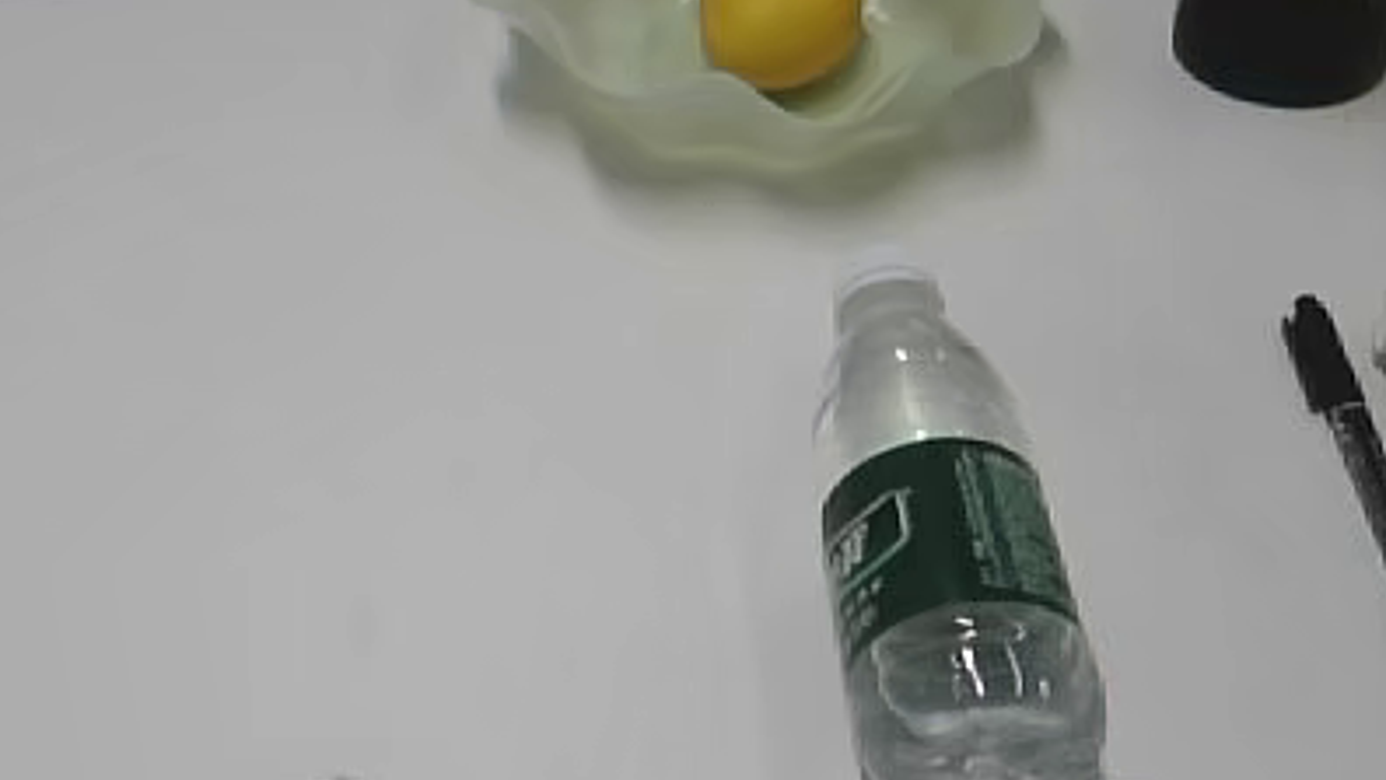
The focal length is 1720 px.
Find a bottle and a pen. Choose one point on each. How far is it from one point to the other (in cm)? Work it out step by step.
Bottle: pixel (971, 680), depth ≈ 39.5 cm
Pen: pixel (1321, 365), depth ≈ 52.1 cm
Gap in the image plane ≈ 14.9 cm
Depth gap = 52.1 - 39.5 = 12.6 cm
Total distance = √(gap in the image plane² + depth gap²) = √(14.9² + 12.6²) = 19.5 cm
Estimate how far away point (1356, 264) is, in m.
0.565
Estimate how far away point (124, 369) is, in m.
0.549
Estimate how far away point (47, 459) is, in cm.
52.2
